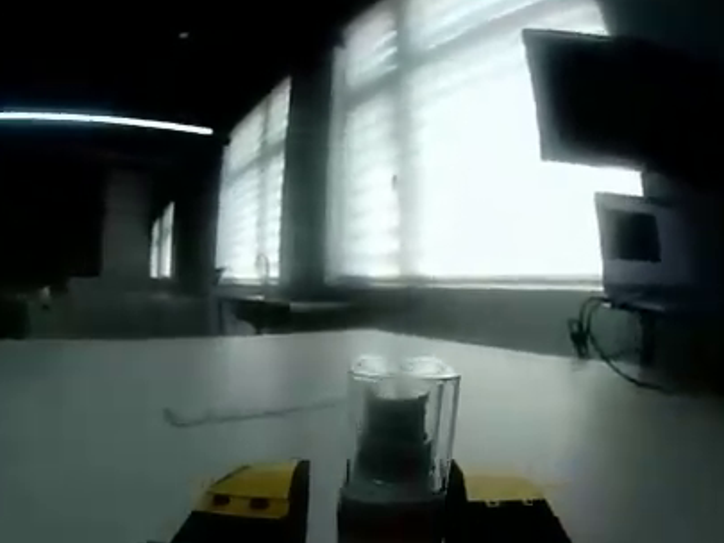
the point at <476, 152> distance from lens (m):
1.51
depth of the point at <252, 361> (m):
0.68
larger camera distance the point at <453, 150> or the point at <274, 368>:
point at <453, 150>
the point at <365, 74> depth value (m):
2.17
shallower of the point at <519, 384> and the point at <222, 220>:
point at <519, 384>
Euclidean distance the point at <365, 74> to the point at <274, 368> (m):
2.10
Euclidean the point at <453, 150>–the point at <476, 152> (m):
0.13
